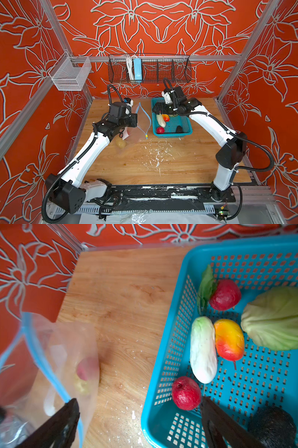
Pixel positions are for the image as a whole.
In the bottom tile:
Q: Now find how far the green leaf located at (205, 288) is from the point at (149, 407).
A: About 9.6 inches.
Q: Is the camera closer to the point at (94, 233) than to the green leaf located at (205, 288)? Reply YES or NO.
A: NO.
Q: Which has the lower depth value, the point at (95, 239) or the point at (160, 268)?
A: The point at (160, 268).
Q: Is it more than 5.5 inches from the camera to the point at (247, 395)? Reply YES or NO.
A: YES.
